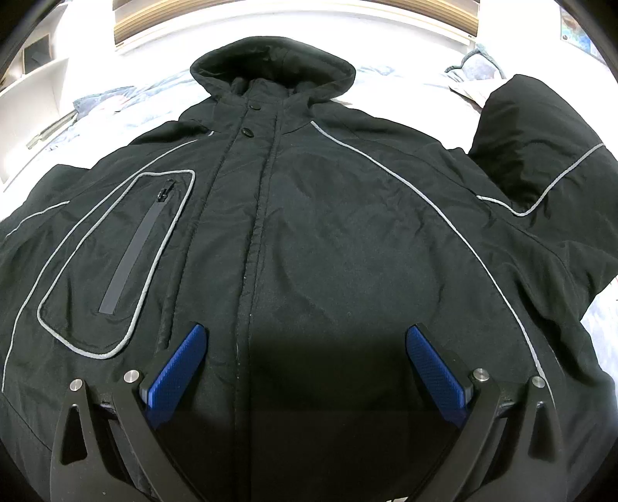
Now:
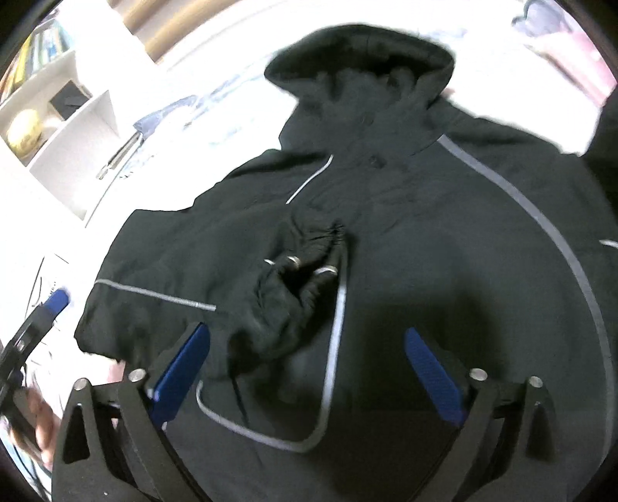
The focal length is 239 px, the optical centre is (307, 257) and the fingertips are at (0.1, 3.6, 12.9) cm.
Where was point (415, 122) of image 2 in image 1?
[295, 112]
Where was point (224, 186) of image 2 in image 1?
[123, 150]
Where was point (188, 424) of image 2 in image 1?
[26, 336]
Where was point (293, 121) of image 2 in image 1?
[196, 106]
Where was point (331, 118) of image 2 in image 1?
[226, 105]
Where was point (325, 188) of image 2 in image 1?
[197, 148]
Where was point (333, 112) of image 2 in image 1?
[230, 101]
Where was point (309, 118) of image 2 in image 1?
[210, 104]
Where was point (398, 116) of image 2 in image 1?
[282, 107]
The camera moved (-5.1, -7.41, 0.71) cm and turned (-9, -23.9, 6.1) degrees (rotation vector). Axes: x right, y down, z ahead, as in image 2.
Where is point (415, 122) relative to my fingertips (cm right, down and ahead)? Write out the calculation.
In image 1: (295, 112)
Lens distortion: significant, but it mostly cancels in the depth
Corrected for the turn = (295, 112) rotated by (9, 23.9, -6.1) degrees = (383, 40)
Disparity in y = 40 - 122 = -82 px
Pixels from centre = 40 - 257 = -217 px
Depth = (focal length * move down - pixels from centre * move ahead) / disparity = (239 * (-7.41) - (-217) * 0.71) / (-82) = (-1770.99 - (-154.07)) / (-82) = -1616.92 / (-82) = 19.7 cm
Right of the camera ≈ 10.9 cm
Down from the camera ≈ -13.7 cm
From the fingertips = (right, down, depth) - fingertips = (10.9, -13.7, 19.7) - (0.1, 3.6, 12.9) = (10.8, -17.3, 6.8) cm
Would closing now pinch that exact spot? no
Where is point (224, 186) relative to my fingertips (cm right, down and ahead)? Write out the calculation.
In image 1: (123, 150)
Lens distortion: too large to triangulate
Depth ≈ 27.6 cm
Right of the camera ≈ -10.4 cm
Down from the camera ≈ -8.9 cm
From the fingertips = (right, down, depth) - fingertips = (-10.4, -8.9, 27.6) - (0.1, 3.6, 12.9) = (-10.5, -12.5, 14.7) cm
Would closing now pinch that exact spot? no
